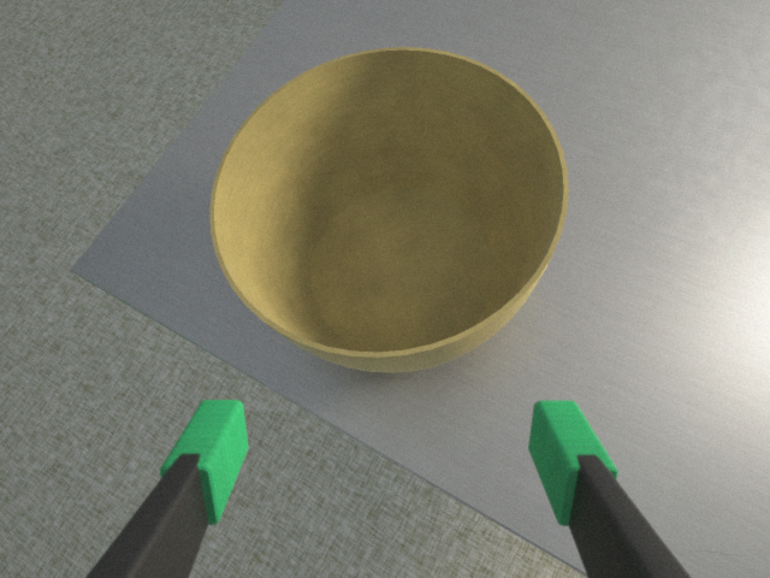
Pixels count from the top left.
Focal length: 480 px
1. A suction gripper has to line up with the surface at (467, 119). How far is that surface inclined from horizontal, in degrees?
82
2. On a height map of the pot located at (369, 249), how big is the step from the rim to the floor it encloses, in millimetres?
147
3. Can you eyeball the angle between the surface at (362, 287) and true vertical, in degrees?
90
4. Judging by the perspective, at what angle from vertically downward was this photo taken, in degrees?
23
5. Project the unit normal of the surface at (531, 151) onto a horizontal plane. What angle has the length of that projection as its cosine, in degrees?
4
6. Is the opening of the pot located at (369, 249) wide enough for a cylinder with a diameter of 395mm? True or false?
false
